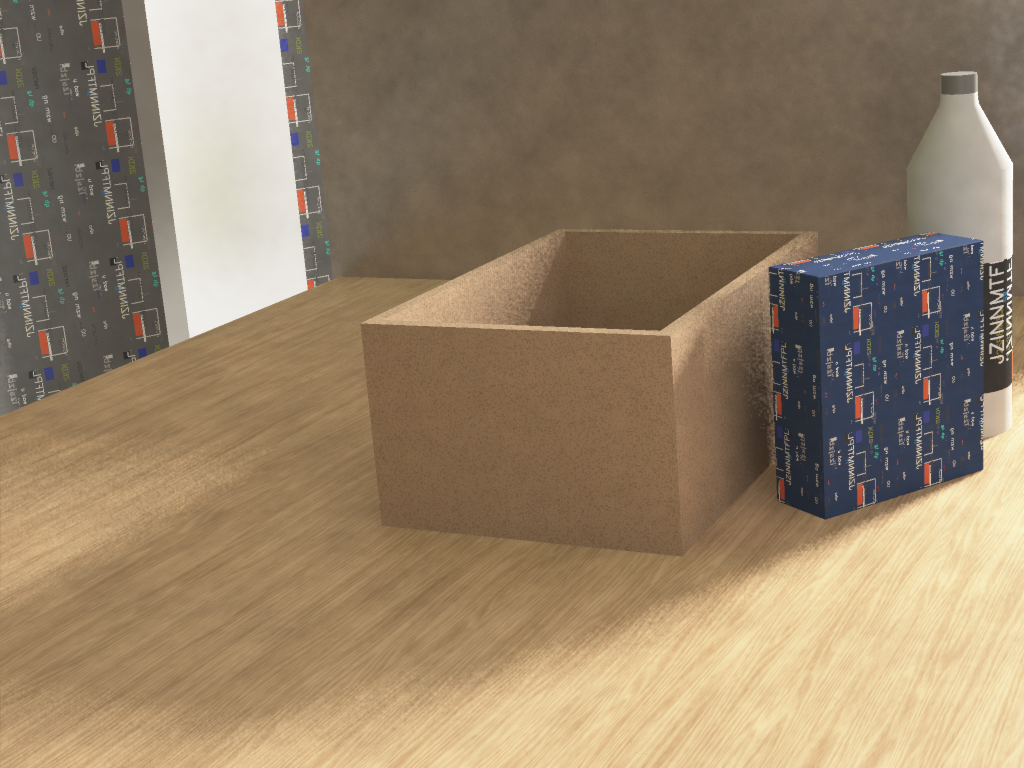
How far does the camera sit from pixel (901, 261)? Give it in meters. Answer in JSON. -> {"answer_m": 1.27}
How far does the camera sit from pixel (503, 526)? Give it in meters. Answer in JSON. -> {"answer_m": 1.30}
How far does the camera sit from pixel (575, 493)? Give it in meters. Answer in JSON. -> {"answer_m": 1.26}
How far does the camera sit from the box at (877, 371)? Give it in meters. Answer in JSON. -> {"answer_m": 1.28}
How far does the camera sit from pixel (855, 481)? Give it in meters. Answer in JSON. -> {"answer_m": 1.29}
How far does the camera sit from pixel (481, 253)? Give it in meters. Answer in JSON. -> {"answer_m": 2.23}
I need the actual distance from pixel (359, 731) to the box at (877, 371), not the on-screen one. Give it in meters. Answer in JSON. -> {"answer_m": 0.52}
